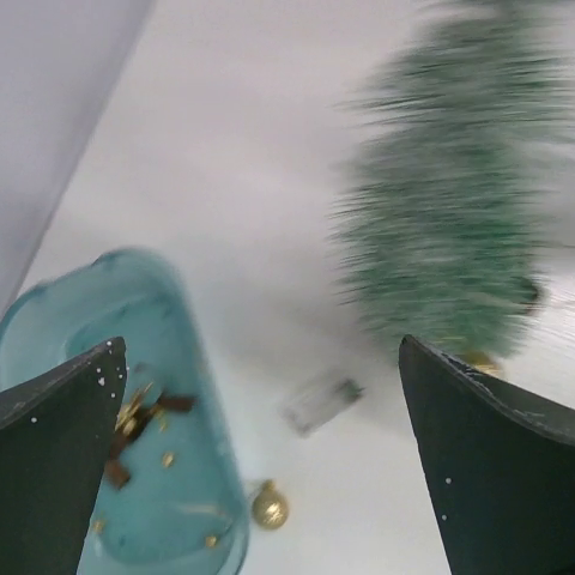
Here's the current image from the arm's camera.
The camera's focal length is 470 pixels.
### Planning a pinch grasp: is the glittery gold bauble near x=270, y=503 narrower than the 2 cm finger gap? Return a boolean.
False

